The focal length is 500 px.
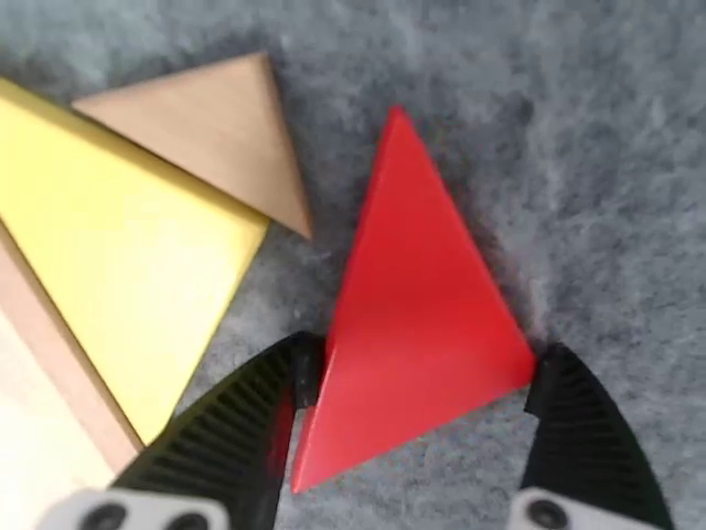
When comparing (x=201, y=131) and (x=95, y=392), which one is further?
(x=95, y=392)

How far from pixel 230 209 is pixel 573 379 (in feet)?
0.259

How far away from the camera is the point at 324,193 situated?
104 millimetres

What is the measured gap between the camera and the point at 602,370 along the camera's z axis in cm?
12.1

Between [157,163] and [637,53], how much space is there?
9.3 cm

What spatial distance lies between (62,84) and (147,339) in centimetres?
5.6

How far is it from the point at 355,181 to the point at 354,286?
0.071 feet

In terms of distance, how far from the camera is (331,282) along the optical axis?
113 mm

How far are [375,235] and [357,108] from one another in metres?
0.025

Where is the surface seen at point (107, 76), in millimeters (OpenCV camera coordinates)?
(-49, -36, 95)

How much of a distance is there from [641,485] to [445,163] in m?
0.066

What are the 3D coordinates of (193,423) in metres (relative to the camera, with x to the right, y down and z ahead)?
(-0.031, 0.029, 0.091)

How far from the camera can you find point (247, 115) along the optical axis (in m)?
0.092

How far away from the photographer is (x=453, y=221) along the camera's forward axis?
9.7cm

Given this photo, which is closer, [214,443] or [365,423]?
[214,443]

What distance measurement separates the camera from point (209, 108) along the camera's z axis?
0.301 ft

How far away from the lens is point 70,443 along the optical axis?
0.441 feet

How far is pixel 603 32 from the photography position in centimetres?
8.9

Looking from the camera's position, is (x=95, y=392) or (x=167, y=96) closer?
(x=167, y=96)

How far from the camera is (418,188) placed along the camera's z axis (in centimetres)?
9.4

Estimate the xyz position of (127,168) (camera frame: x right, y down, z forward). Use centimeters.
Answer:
(-4.6, -1.9, 9.7)
